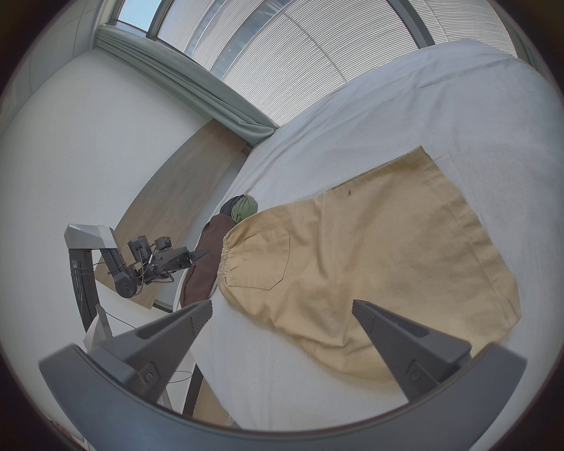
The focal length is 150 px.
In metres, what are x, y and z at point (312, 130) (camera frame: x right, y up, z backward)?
(0.130, 0.388, -0.545)

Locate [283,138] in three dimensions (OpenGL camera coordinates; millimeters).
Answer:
(12, 490, -781)

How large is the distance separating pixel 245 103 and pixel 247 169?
1.949ft

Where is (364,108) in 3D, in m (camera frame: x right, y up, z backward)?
(0.258, 0.363, -0.357)

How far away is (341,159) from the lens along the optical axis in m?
0.309

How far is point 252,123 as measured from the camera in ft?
3.593

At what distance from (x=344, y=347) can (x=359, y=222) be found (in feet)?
0.510

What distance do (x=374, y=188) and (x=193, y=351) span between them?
587 mm

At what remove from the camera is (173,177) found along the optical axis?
86.2cm

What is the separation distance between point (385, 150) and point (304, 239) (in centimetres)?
22.3

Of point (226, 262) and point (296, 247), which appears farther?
point (226, 262)

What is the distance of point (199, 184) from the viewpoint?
0.980 metres

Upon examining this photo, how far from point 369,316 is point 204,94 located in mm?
1509

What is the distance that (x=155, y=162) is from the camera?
2.657 ft

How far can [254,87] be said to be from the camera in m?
0.910

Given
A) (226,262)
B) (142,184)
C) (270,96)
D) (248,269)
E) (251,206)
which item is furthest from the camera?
(270,96)

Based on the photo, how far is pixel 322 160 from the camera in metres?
0.365

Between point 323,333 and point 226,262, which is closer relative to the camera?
point 323,333

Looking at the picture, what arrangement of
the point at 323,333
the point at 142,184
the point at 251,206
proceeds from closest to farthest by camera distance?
the point at 323,333 < the point at 251,206 < the point at 142,184

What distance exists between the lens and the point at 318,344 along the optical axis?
0.136 metres

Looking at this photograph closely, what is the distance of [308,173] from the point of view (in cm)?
38.1

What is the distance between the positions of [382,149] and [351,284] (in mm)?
248
